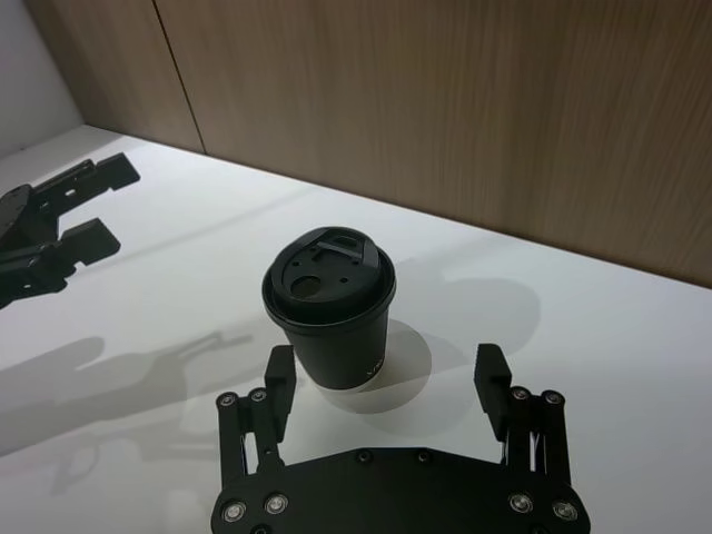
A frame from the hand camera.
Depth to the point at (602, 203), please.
0.387 m
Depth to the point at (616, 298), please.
0.379 m
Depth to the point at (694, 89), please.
0.299 m
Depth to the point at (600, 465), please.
0.279 m
